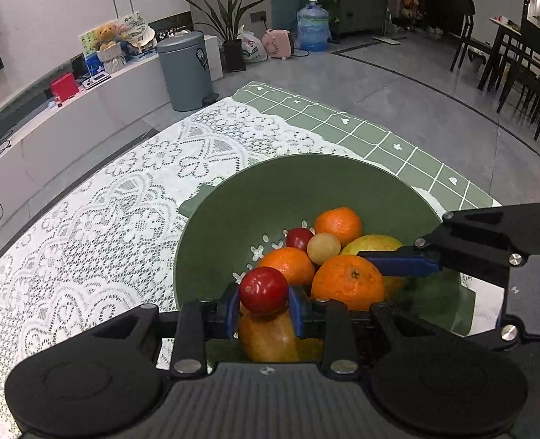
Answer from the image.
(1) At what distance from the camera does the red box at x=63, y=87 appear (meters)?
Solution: 0.935 m.
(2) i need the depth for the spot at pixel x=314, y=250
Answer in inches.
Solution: 8.1 in.
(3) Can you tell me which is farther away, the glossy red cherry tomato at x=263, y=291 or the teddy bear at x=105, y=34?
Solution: The teddy bear.
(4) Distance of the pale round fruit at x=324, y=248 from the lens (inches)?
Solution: 8.0 in.
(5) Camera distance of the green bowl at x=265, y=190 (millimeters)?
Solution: 235 mm.
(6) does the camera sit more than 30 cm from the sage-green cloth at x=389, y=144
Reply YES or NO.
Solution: YES.
